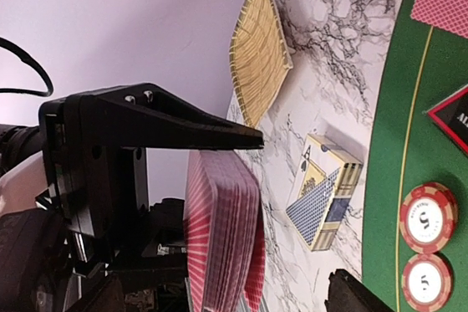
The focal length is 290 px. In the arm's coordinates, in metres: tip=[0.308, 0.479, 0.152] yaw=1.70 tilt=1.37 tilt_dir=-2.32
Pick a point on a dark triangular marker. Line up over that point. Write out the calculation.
Dark triangular marker: at (467, 115)
Going straight down, the gripper lands at: (226, 291)
Error right in the image ~ 0.045 m
Error up in the image ~ 0.069 m
Image right, in the arm's axes = (cos(yaw), sin(yaw)) = (cos(1.70), sin(1.70)) = (-0.129, 0.992)
Image up, in the arm's axes = (-sin(yaw), cos(yaw)) = (-0.992, -0.129)
Move = error right * image right + error up * image up = 0.045 * (-0.129, 0.992) + 0.069 * (-0.992, -0.129) = (-0.074, 0.036) m
Goal = tip + move = (0.308, 0.479) + (-0.074, 0.036) = (0.234, 0.515) m
Distance to move = sqrt((-0.074)**2 + 0.036**2) = 0.082 m
Lined up before moving (within 0.02 m)? 0.082 >= 0.02, so no
